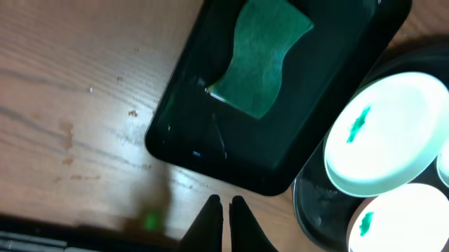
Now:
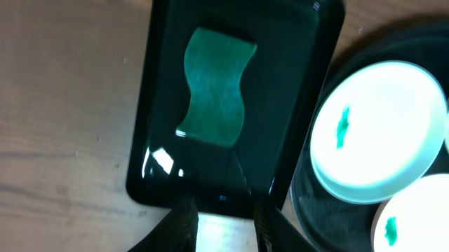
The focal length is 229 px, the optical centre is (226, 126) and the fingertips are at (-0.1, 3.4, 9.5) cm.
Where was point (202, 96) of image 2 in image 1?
[246, 61]
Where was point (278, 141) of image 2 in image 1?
[299, 124]
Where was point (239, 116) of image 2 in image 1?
[275, 91]
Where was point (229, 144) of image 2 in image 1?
[257, 116]
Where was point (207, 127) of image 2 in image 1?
[242, 94]
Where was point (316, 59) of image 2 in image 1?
[360, 53]
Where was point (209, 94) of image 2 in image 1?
[253, 61]
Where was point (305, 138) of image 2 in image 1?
[330, 127]
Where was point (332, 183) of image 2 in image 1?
[332, 172]
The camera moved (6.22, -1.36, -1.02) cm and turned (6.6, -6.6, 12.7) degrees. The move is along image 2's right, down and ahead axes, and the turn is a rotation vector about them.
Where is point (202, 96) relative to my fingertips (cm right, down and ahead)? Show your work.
Same point in image 1: (246, 61)
Lens distortion: small
Without the rotation = (246, 61) rotated by (-6.6, 6.6, -12.7) degrees = (260, 82)
Disparity in x = 260 - 202 = 58 px
Pixels from centre = 260 - 226 = 34 px
Depth = (focal length · move right - pixels from centre · move ahead) / disparity = (229 · 6.22 - 34 · (-1.02)) / 58 = (1424.38 - (-34.68)) / 58 = 1459.06 / 58 = 25.2 cm
Right of the camera = (x - centre x) · depth / focal length = (202 - 226) · 25.2 / 229 = -2.6 cm
Down from the camera = (y - centre y) · depth / focal length = (96 - 126) · 25.2 / 229 = -3.3 cm
From the fingertips = (right, down, depth) - fingertips = (-2.6, -3.3, 25.2) - (-0.1, 3.4, 9.5) = (-2.5, -6.7, 15.7) cm
Would closing now pinch that exact spot? no
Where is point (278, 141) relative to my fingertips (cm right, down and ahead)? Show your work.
Same point in image 1: (299, 124)
Lens distortion: small
Without the rotation = (299, 124) rotated by (-6.6, 6.6, -12.7) degrees = (330, 131)
Disparity in x = 330 - 278 = 52 px
Pixels from centre = 330 - 226 = 104 px
Depth = (focal length · move right - pixels from centre · move ahead) / disparity = (229 · 6.22 - 104 · (-1.02)) / 52 = (1424.38 - (-106.08)) / 52 = 1530.46 / 52 = 29.4 cm
Right of the camera = (x - centre x) · depth / focal length = (278 - 226) · 29.4 / 229 = 6.7 cm
Down from the camera = (y - centre y) · depth / focal length = (141 - 126) · 29.4 / 229 = 1.9 cm
From the fingertips = (right, down, depth) - fingertips = (6.7, 1.9, 29.4) - (-0.1, 3.4, 9.5) = (6.8, -1.5, 19.9) cm
Would closing now pinch that exact spot? no
